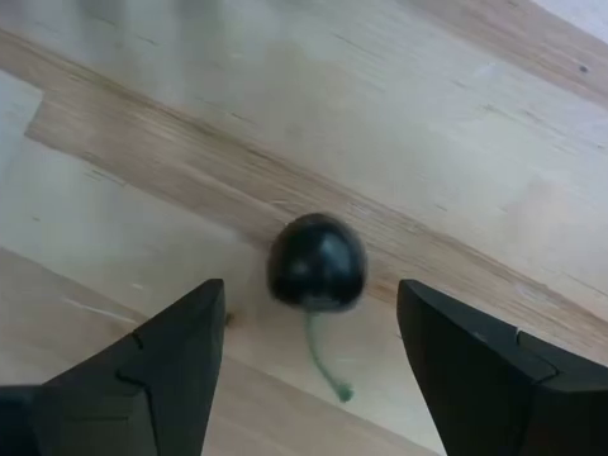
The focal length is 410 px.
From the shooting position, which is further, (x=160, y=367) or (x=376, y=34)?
(x=376, y=34)

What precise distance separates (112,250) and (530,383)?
0.337ft

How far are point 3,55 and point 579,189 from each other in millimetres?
170

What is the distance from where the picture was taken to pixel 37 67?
0.110m

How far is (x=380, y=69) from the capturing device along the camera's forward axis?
119 millimetres

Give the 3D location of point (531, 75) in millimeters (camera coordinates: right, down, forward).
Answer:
(66, -45, 123)

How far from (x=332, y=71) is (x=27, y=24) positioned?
8.6 cm

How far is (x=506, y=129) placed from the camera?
4.86 inches

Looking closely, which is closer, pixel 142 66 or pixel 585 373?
pixel 585 373

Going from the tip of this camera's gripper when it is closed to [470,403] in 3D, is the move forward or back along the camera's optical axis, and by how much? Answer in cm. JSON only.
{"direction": "back", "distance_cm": 3.3}

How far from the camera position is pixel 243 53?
115 mm

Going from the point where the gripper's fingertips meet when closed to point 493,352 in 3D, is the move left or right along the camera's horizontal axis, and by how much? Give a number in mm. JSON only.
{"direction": "right", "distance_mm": 27}

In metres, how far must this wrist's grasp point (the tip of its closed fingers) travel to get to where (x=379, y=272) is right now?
0.022

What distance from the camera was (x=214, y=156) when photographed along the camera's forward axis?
0.378ft

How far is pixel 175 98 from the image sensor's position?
114mm

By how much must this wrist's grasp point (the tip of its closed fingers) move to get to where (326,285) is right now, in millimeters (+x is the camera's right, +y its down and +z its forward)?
(1, -3, 2)

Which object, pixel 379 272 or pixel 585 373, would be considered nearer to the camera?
pixel 585 373

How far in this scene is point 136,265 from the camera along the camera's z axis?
0.114 meters

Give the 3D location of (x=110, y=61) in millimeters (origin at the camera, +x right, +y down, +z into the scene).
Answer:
(-54, -46, 111)

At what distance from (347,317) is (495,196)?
0.184 ft

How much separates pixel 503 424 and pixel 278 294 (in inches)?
2.45

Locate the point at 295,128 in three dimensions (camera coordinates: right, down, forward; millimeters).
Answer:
(-3, -28, 117)

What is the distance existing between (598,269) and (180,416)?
126 mm

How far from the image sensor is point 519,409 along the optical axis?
6.5 centimetres

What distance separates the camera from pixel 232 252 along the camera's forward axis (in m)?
0.117
